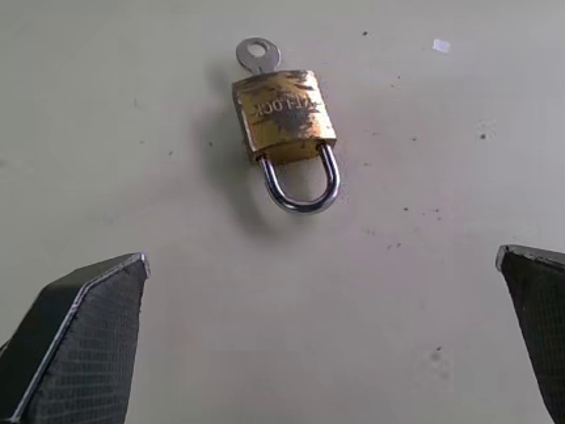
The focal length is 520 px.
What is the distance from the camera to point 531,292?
0.297 ft

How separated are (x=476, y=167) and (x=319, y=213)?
50 millimetres

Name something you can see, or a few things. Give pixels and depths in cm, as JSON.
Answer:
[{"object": "key", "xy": [254, 55], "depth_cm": 16.5}, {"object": "padlock", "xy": [286, 118], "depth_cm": 14.4}]

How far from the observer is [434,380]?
4.88 inches

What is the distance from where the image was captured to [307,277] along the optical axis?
0.136 metres

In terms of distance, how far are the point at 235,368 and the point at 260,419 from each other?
1.3 centimetres

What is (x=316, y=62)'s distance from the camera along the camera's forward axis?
0.166 m

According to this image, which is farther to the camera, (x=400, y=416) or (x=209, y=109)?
(x=209, y=109)

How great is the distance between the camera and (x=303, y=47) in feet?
0.551

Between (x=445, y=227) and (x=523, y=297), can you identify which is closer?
(x=523, y=297)

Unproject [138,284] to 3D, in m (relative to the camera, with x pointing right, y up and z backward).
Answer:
(-0.027, -0.014, -0.096)

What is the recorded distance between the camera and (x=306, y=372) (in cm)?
12.4

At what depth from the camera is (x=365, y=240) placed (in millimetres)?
142

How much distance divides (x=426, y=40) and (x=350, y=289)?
91 mm

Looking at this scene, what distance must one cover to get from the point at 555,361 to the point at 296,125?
87mm

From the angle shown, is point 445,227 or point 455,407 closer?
point 455,407

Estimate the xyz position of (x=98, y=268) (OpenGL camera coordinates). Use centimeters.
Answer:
(-3.1, -1.0, -8.7)

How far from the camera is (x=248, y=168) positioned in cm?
14.9
